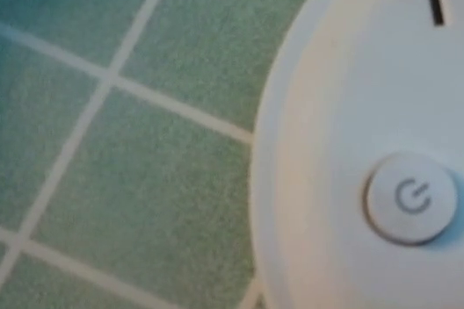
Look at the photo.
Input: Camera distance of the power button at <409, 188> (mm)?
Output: Looks like 130 millimeters.
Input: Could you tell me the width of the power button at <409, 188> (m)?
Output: 0.015 meters wide.
